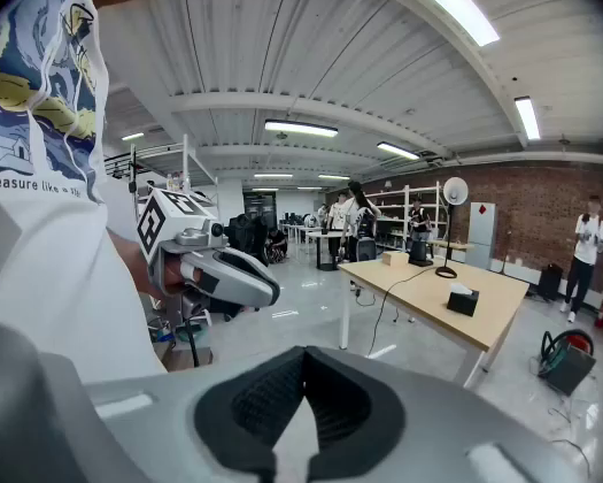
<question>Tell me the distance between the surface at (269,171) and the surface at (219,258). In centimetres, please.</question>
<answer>570.4 centimetres.</answer>
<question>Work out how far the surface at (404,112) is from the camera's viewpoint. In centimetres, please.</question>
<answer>233.4 centimetres.</answer>
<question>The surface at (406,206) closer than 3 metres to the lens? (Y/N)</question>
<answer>N.</answer>
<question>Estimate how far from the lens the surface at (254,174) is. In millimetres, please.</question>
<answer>5285 millimetres.</answer>
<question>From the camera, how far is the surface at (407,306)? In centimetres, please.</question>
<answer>64.0 centimetres.</answer>
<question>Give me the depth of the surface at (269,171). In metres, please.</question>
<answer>5.357 metres.</answer>
